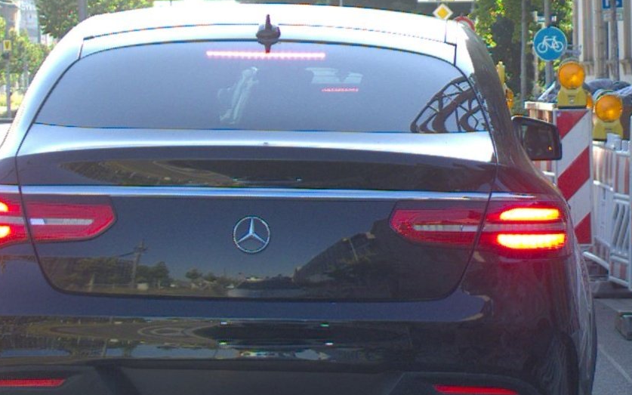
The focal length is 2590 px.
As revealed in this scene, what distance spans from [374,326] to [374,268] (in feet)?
0.52

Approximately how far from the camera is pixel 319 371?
6868 mm

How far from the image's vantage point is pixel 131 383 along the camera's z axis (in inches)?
276

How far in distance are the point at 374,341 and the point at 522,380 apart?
413mm

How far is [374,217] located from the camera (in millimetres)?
7042

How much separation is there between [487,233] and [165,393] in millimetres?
985

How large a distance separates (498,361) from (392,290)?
0.35 meters

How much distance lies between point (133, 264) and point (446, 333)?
87cm

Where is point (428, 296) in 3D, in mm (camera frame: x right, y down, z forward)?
(306, 267, 7032)

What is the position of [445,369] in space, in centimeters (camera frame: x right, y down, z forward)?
(35, 46, 697)

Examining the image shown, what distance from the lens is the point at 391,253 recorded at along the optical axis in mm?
7039

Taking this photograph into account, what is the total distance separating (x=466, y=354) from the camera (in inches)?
276

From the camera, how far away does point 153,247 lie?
7.10m

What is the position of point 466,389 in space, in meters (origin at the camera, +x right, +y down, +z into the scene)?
(0.41, 0.51, 7.00)

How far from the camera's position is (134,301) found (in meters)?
7.05

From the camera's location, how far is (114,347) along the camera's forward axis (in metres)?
7.06

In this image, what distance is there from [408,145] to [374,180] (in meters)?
0.24

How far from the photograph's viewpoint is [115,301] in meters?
7.09
